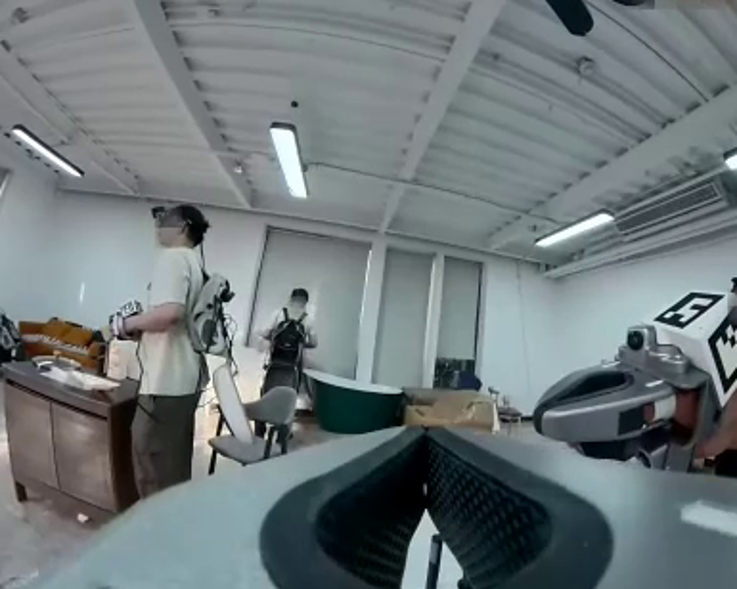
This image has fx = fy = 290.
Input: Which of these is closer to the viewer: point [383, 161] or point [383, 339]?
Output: point [383, 161]
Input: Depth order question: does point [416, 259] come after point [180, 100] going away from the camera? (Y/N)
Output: Y
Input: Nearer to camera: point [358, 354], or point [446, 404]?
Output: point [446, 404]
